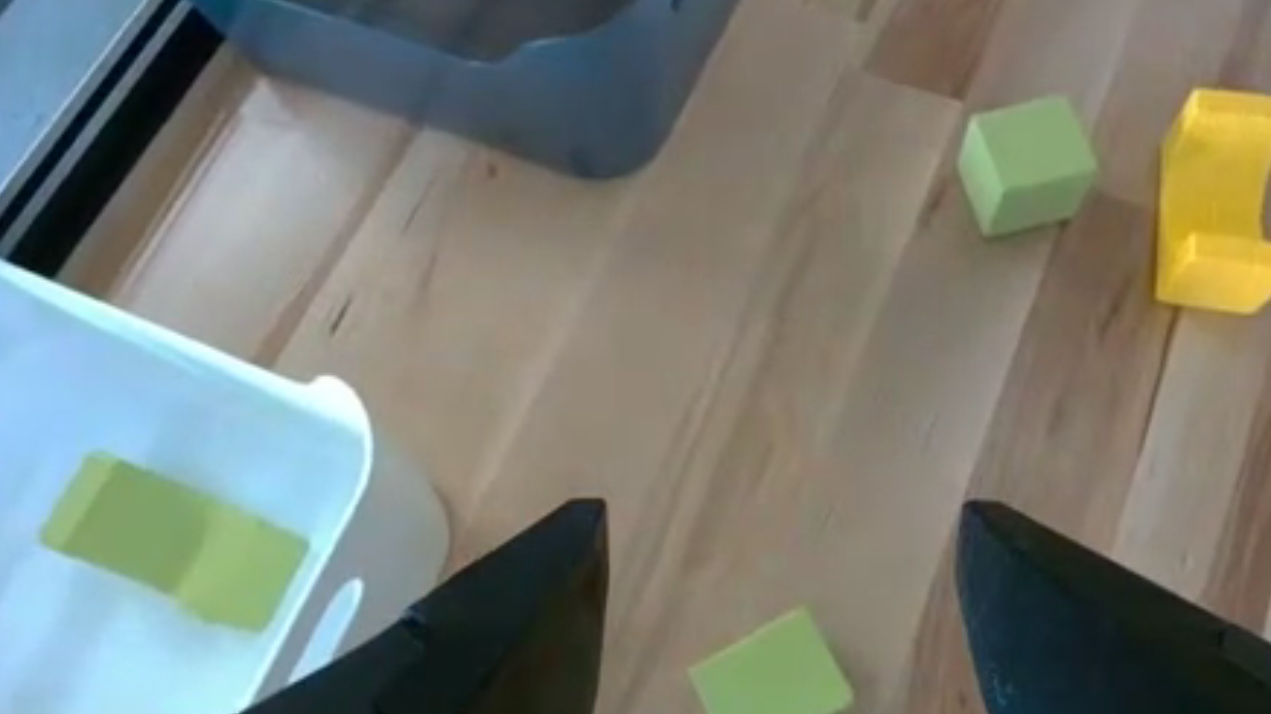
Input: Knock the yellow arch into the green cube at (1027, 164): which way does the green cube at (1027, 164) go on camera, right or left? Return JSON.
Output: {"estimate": "left"}
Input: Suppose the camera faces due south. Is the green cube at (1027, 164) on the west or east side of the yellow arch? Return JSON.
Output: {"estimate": "east"}
